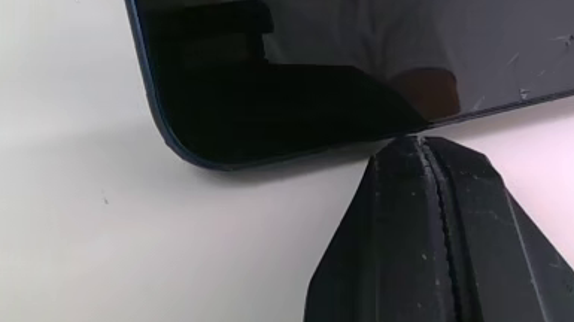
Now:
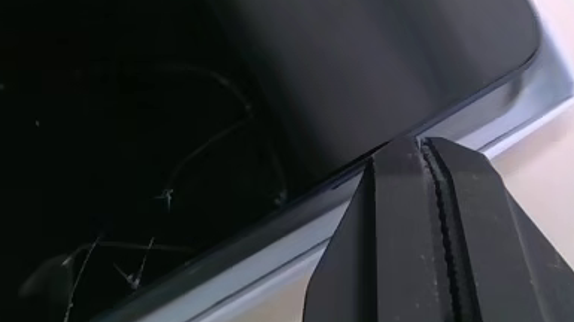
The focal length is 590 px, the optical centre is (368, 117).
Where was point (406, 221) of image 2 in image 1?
on the gripper
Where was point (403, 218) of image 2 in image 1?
on the gripper
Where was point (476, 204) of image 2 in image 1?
on the gripper
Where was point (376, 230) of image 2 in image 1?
on the gripper
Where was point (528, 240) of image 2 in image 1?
on the gripper
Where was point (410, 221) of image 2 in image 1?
on the gripper
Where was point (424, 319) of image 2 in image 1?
on the gripper
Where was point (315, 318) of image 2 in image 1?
on the gripper
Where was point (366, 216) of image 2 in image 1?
on the gripper
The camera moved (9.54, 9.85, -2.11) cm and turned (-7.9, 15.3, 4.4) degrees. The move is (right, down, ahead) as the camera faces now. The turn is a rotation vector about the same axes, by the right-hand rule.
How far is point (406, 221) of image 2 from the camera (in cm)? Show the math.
Same point in image 1: it moves with the camera, so can't triangulate
Depth by eye ~ 7.0 cm
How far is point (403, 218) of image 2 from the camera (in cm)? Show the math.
Same point in image 1: it moves with the camera, so can't triangulate
Depth by eye ~ 7.1 cm
